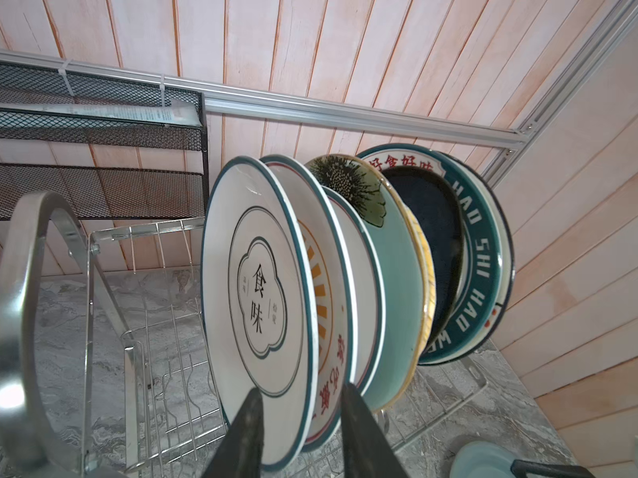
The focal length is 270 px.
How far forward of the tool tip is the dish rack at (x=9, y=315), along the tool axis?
~3.2 cm
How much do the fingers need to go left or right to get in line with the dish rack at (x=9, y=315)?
12.7 cm to the left
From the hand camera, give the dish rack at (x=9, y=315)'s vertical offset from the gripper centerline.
1.0 cm up
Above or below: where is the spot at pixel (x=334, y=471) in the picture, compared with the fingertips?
below
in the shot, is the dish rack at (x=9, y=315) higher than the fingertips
yes
